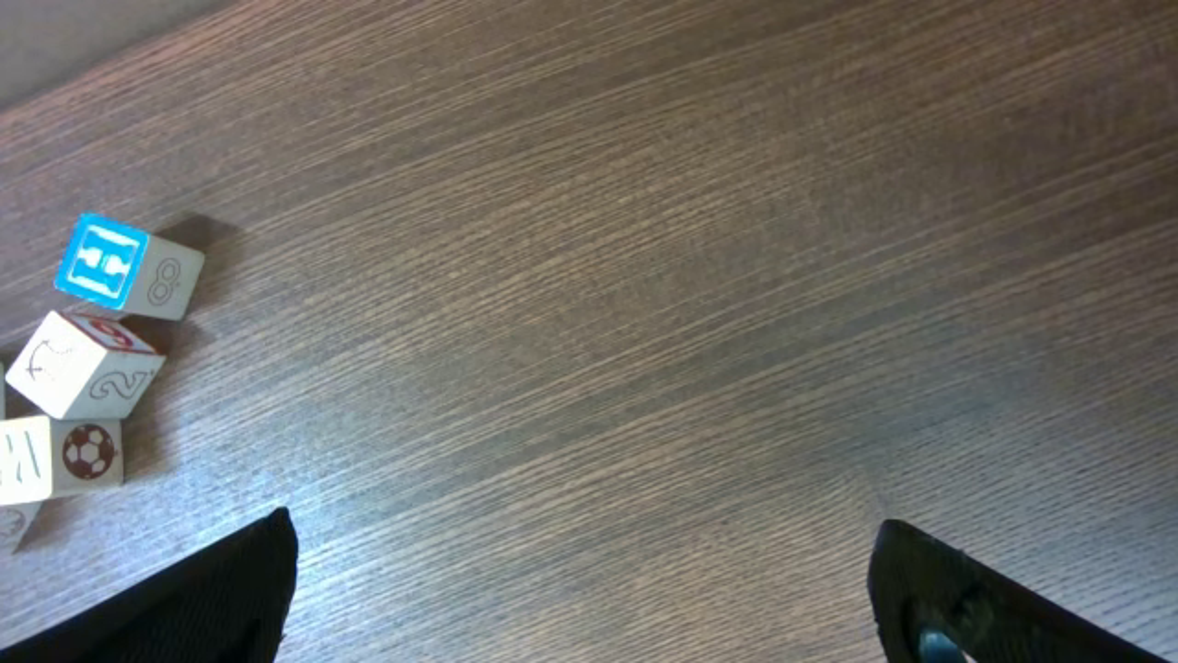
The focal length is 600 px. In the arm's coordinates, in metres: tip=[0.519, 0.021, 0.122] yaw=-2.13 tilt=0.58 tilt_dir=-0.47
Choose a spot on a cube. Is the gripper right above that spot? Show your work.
Cube: at (129, 269)
Spot straight below the gripper: (604, 474)
Gap right in the picture ≈ -0.173 m
Gap up in the picture ≈ 0.071 m
Picture right, in the arm's axes = (cos(yaw), sin(yaw)) = (cos(-2.13), sin(-2.13)) = (-0.531, -0.848)
Picture up, in the arm's axes = (-sin(yaw), cos(yaw)) = (0.848, -0.531)
Move = gap right * picture right + gap up * picture up = -0.173 * (-0.531, -0.848) + 0.071 * (0.848, -0.531) = (0.152, 0.109) m
Target = tip + move = (0.519, 0.021) + (0.152, 0.109) = (0.671, 0.130) m
Length of the move = sqrt(0.152^2 + 0.109^2) = 0.187 m
Lined up (within 0.02 m)? 0.187 >= 0.02, so no
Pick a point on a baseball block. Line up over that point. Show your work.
Baseball block: at (59, 453)
Spot straight below the gripper: (604, 474)
Gap right in the picture ≈ -0.195 m
Gap up in the picture ≈ 0.005 m
Picture right, in the arm's axes = (cos(yaw), sin(yaw)) = (cos(-2.13), sin(-2.13)) = (-0.531, -0.848)
Picture up, in the arm's axes = (-sin(yaw), cos(yaw)) = (0.848, -0.531)
Move = gap right * picture right + gap up * picture up = -0.195 * (-0.531, -0.848) + 0.005 * (0.848, -0.531) = (0.108, 0.163) m
Target = tip + move = (0.519, 0.021) + (0.108, 0.163) = (0.627, 0.184) m
Length of the move = sqrt(0.108^2 + 0.163^2) = 0.196 m
Lined up before the move (within 0.02 m)? 0.196 >= 0.02, so no
